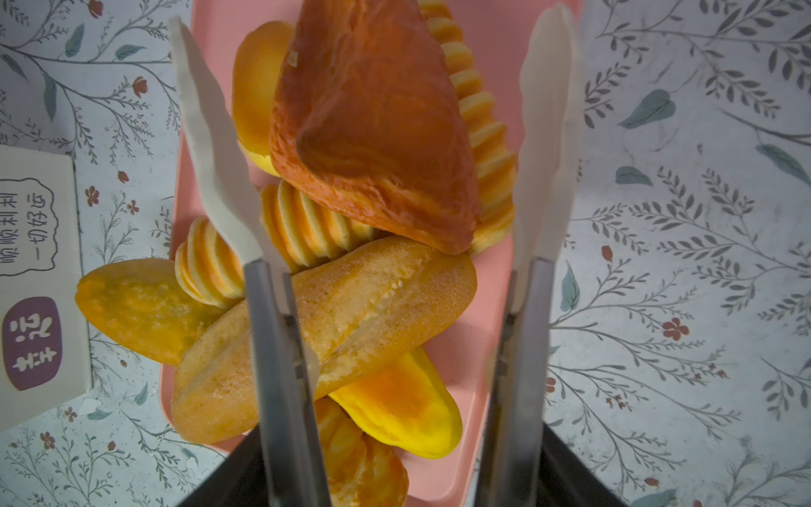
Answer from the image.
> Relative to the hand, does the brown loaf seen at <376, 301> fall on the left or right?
Left
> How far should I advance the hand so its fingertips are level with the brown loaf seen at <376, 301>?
Roughly 6.0 centimetres
